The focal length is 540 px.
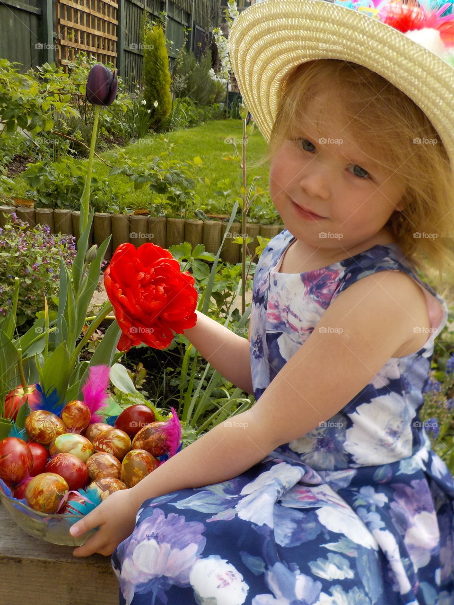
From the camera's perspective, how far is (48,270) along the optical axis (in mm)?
2104

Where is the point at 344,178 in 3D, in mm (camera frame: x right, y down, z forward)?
(186, -197, 852)

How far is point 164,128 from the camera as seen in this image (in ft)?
23.7

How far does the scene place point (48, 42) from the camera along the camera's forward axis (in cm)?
547

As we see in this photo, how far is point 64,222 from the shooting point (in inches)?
128

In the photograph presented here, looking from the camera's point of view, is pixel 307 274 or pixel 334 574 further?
pixel 307 274

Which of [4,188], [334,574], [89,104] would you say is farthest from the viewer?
[89,104]

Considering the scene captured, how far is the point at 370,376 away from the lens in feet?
2.78

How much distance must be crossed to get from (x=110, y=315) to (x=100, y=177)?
2409 mm

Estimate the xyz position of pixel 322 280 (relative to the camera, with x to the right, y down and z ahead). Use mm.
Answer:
(173, -41, 970)

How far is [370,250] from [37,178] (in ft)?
9.29

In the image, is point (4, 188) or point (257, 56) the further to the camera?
point (4, 188)

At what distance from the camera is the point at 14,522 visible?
995 millimetres

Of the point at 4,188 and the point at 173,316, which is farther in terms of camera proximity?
the point at 4,188

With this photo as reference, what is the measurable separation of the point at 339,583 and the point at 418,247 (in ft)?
1.89

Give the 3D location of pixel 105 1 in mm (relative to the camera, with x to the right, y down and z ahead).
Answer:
(-1589, -3942, 7016)

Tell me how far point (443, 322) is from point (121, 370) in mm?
848

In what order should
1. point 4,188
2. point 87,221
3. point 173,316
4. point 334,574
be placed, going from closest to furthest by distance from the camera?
point 334,574 → point 173,316 → point 87,221 → point 4,188

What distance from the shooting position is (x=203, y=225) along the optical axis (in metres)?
3.30

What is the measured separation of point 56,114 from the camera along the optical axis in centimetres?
519

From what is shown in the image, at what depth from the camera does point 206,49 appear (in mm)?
10516

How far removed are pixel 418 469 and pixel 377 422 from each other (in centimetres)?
11

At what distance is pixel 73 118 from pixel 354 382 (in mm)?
4808
